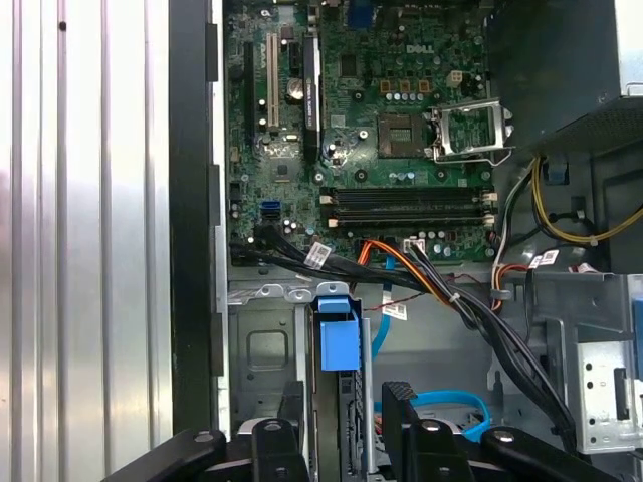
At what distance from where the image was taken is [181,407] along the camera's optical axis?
0.19m

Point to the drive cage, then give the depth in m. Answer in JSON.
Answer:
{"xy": [263, 346], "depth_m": 0.365}

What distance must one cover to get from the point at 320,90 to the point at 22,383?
361 millimetres

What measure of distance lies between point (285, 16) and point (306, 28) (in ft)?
0.07

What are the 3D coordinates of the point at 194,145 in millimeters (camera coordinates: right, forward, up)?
(-63, 200, 51)

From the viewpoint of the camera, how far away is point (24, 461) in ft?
1.14

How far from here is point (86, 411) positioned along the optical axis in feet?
1.16

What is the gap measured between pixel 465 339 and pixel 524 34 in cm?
27.4

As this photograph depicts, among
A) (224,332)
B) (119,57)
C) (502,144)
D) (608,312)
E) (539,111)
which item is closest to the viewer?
(224,332)

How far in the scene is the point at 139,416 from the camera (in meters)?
0.36

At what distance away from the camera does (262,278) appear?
35.0 centimetres

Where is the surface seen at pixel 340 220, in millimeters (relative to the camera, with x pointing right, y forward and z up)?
(17, 340, 23)

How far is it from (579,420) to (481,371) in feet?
0.53

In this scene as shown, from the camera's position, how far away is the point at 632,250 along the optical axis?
0.34m

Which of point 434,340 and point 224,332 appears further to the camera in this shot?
point 434,340

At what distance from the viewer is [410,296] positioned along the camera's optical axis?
0.32 m

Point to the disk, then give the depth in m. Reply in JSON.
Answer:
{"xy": [340, 346], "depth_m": 0.215}

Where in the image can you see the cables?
(443, 292)

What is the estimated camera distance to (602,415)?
218mm

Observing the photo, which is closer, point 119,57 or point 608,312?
point 608,312
